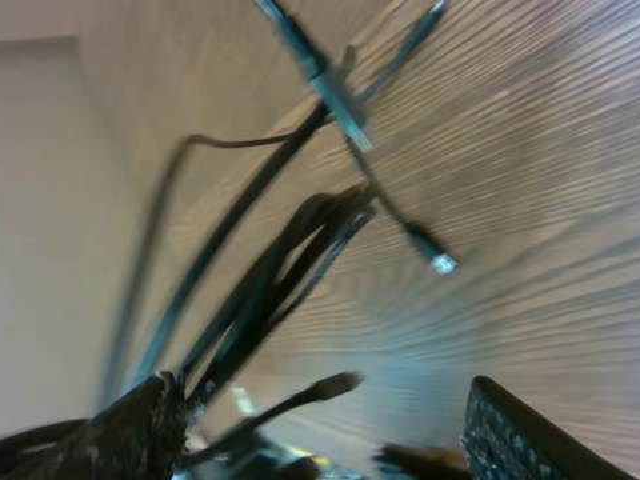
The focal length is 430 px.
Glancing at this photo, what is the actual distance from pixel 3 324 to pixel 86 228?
195 millimetres

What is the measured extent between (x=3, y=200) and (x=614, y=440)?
2.824 feet

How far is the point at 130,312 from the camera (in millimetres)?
781

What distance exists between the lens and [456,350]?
0.343m

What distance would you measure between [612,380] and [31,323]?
0.780m

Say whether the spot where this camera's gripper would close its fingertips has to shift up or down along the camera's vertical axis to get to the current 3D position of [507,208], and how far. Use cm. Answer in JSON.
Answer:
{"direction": "up", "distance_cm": 5.4}

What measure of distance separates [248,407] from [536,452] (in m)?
0.836

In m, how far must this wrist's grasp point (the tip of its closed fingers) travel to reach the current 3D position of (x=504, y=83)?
0.211

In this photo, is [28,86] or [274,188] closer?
[274,188]

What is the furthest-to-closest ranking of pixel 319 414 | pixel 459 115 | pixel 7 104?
1. pixel 7 104
2. pixel 319 414
3. pixel 459 115

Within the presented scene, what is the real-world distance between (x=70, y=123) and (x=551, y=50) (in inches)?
32.73

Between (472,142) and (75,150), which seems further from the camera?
(75,150)

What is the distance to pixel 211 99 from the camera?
0.490 m

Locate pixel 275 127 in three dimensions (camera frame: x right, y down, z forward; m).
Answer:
(-0.042, -0.108, 0.415)

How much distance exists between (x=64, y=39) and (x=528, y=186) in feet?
2.743

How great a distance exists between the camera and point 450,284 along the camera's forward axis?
322mm

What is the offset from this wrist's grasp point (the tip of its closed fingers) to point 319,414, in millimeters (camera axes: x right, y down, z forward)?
(-3, 205, 500)

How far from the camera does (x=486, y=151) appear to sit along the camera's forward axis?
259mm

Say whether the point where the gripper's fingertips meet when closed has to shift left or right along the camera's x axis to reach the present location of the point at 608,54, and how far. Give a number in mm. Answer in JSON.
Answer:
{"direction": "right", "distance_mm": 131}

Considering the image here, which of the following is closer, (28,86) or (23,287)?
(23,287)

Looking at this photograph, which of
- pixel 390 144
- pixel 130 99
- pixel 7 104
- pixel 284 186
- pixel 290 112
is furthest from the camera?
pixel 7 104

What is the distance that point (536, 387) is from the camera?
11.72 inches

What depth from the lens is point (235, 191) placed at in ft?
1.736

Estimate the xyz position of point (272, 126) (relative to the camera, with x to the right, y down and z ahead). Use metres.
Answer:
(-0.045, -0.110, 0.418)

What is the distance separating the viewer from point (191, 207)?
663 millimetres

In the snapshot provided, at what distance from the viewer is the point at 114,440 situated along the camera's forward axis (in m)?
0.065

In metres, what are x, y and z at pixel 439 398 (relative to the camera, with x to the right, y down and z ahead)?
(0.107, 0.141, 0.383)
